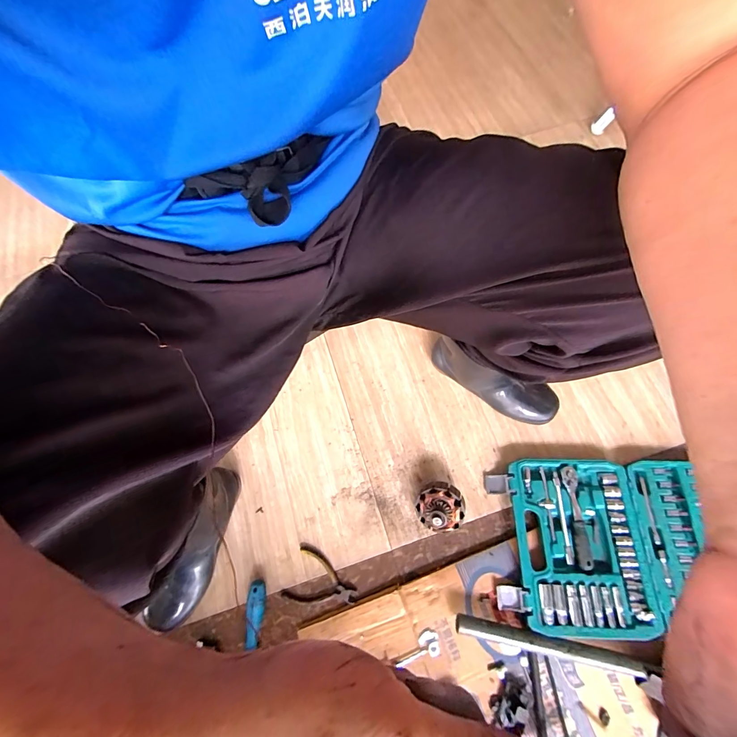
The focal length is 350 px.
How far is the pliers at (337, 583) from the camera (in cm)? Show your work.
Opposite edges: (279, 592), (358, 591)
Real size across the line of sight ≈ 12.7 cm
Apparent size = sqrt((358 - 279)^2 + (592 - 591)^2) = 79 px
Depth = focal length * real size / apparent size = 350 * 12.7 / 79 = 56.3 cm
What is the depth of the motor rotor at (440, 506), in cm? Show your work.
Opposite edges: (440, 481), (440, 532)
Real size across the line of sight ≈ 8.4 cm
Apparent size = 532 - 481 = 51 px
Depth = focal length * real size / apparent size = 350 * 8.4 / 51 = 57.6 cm
